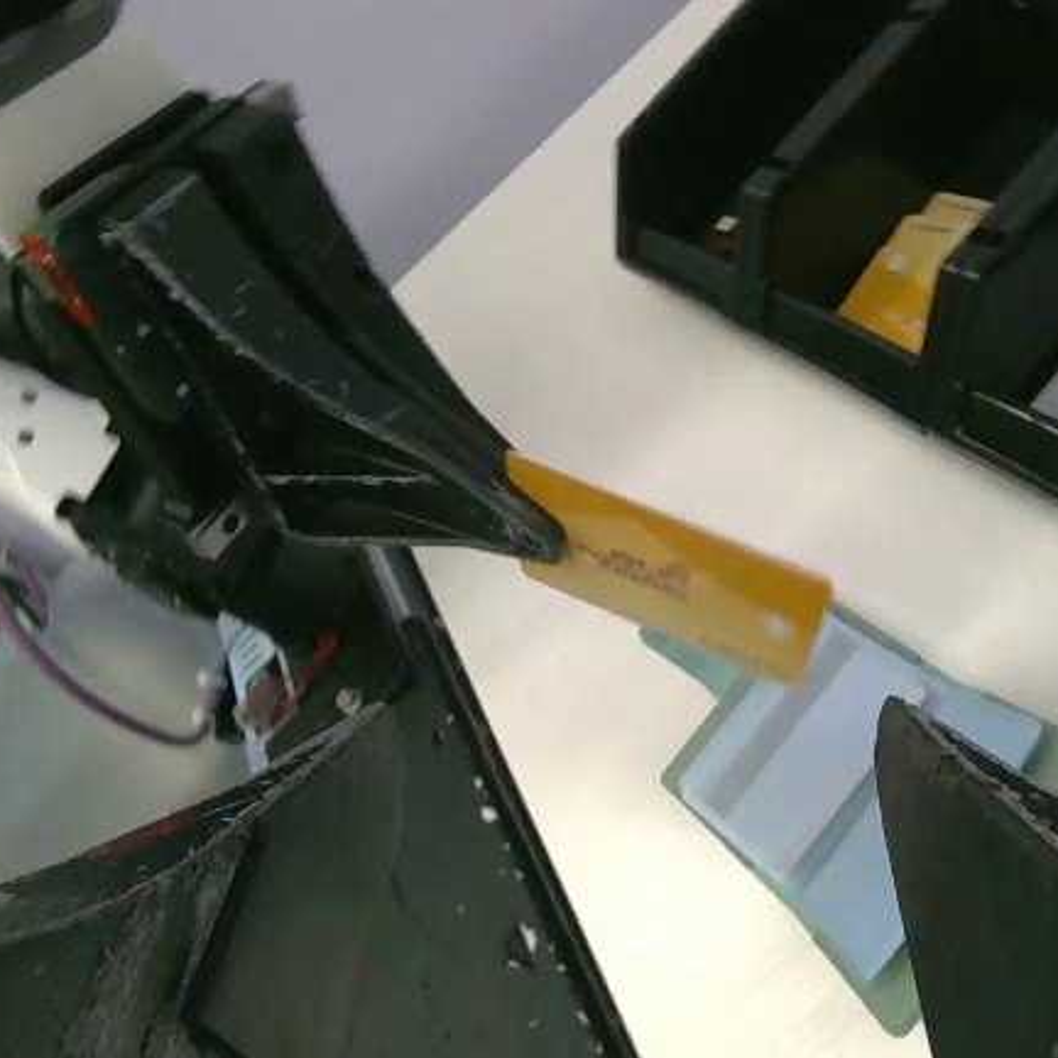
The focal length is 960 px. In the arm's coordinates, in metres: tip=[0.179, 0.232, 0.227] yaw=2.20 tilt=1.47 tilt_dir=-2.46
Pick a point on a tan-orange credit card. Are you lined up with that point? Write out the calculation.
Tan-orange credit card: pixel (733, 601)
Going straight down, the gripper lands at: (980, 980)
Offset right in the picture ≈ -0.015 m
Offset up in the picture ≈ 0.066 m
Picture right, in the arm's axes = (cos(yaw), sin(yaw)) = (cos(2.20), sin(2.20)) = (-0.589, 0.808)
Picture up, in the arm's axes = (-sin(yaw), cos(yaw)) = (-0.808, -0.589)
Move = offset right × picture right + offset up × picture up = -0.015 × (-0.589, 0.808) + 0.066 × (-0.808, -0.589) = (-0.044, -0.051) m
Target = tip + move = (0.179, 0.232) + (-0.044, -0.051) = (0.135, 0.181) m
Length of the move = √((-0.044)² + (-0.051)²) = 0.067 m
Lined up (within 0.02 m)? 0.067 ≥ 0.02, so no
